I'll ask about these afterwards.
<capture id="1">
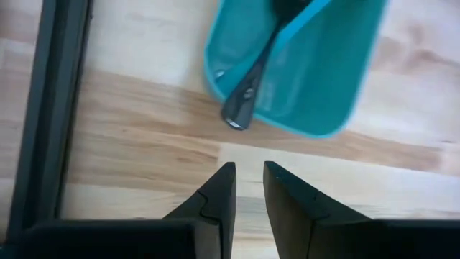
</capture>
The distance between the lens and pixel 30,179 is 0.14 m.
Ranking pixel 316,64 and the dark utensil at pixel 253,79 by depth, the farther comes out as pixel 316,64.
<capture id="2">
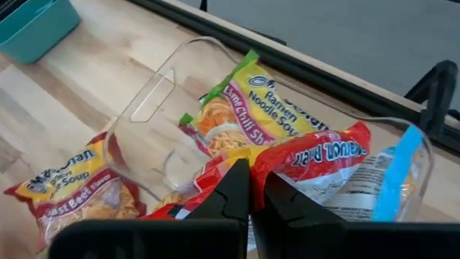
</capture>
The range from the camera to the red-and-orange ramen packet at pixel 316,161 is 0.11 m.
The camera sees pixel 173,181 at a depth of 0.32 m.
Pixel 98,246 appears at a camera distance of 0.03 m.
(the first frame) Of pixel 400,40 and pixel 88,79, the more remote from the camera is pixel 400,40.
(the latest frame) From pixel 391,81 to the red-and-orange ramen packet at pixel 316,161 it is 1.44 m.
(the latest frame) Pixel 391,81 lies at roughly 1.28 m from the camera.
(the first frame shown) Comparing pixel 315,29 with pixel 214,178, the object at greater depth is pixel 315,29.
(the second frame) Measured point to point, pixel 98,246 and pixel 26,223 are 0.41 m apart.
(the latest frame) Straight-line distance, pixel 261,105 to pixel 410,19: 1.67 m.
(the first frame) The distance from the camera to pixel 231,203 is 0.07 m.
